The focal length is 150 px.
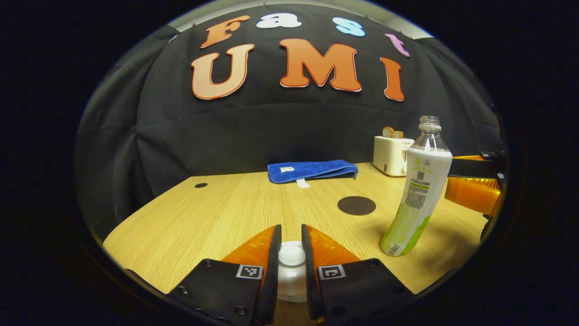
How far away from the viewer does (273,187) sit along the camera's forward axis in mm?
500

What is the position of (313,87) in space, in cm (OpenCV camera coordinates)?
(10.0, -37.5, 52.3)

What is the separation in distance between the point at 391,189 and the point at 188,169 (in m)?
0.870

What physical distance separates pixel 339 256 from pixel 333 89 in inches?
25.39

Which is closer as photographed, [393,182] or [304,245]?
[304,245]

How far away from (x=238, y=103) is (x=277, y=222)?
1.757ft

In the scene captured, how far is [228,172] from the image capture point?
65.0 centimetres

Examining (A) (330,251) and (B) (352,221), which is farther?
(B) (352,221)

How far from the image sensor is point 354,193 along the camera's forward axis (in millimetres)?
393

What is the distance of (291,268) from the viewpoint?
3.10 inches

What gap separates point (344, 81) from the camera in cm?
49.9

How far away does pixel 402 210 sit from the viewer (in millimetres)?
133

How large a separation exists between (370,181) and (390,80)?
57.5 centimetres

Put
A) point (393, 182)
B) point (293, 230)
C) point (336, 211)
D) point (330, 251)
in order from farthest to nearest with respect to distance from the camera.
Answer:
1. point (393, 182)
2. point (336, 211)
3. point (293, 230)
4. point (330, 251)

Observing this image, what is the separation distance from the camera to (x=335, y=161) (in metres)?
0.613

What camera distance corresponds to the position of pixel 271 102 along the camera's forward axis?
546 millimetres

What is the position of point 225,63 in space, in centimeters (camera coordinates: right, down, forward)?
(-29.0, -52.3, 44.4)

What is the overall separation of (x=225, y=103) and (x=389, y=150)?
0.695 m

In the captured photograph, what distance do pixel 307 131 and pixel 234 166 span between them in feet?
1.242

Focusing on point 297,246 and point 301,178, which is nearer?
point 297,246

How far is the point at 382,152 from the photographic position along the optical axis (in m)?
0.508

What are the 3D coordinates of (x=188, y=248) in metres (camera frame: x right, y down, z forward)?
(-0.191, 0.177, 0.178)

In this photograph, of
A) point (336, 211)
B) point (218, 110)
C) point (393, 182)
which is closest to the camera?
point (336, 211)
